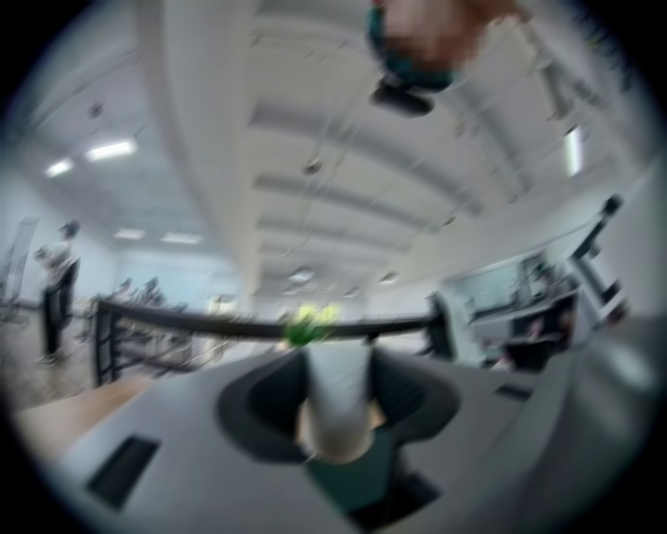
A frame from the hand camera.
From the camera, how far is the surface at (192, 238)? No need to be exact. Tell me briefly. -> Close to 3.5 meters.
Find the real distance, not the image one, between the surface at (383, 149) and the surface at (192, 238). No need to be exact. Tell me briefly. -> It's about 5.2 meters.
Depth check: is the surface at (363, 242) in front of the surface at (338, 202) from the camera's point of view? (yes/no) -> no
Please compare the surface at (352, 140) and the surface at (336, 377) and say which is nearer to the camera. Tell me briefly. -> The surface at (336, 377) is closer to the camera.
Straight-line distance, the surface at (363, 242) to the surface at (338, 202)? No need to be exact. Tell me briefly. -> About 1.9 meters.
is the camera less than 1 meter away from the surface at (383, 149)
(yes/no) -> no
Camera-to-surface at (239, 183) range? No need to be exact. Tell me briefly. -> 2.3 meters from the camera.
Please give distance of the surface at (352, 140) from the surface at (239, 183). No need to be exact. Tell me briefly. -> Straight line: 2.0 meters.
